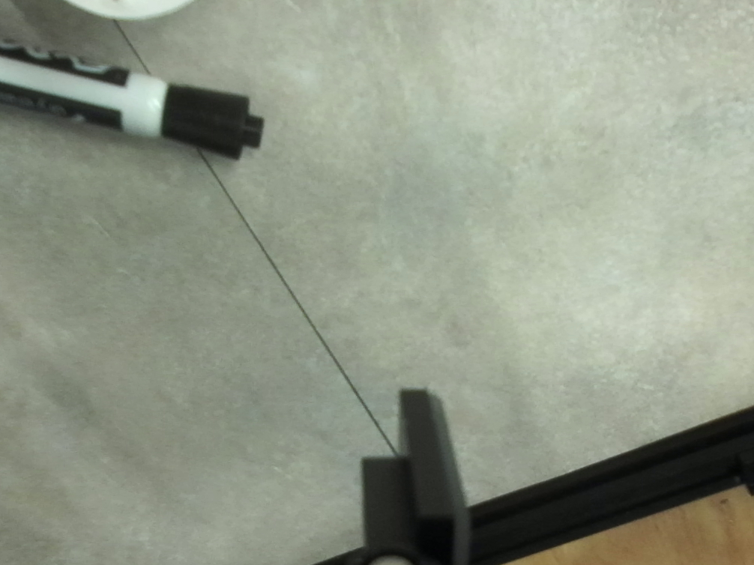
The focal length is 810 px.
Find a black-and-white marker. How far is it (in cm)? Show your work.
Position in the image: (22, 77)
Endpoints: (22, 108), (37, 51)
Apparent span = sqrt((37 - 22)^2 + (108 - 51)^2) = 59 px
Real span: about 1.5 cm
Depth = focal length * real span / apparent span = 810 * 1.5 / 59 = 20.6 cm
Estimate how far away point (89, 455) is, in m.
0.318
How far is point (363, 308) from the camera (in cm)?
28.0
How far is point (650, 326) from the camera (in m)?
0.287
